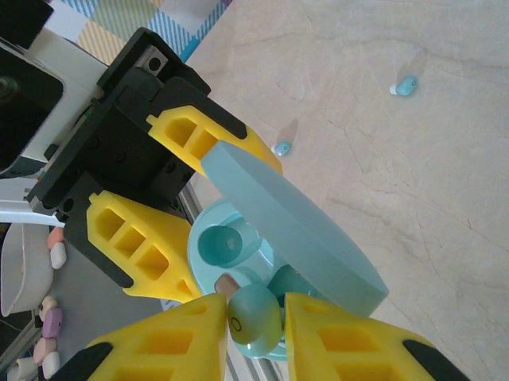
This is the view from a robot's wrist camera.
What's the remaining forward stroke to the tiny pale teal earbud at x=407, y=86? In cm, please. Around 27.6cm to go.
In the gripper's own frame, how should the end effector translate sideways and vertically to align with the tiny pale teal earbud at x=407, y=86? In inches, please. It's 6.4in right and 1.1in up.
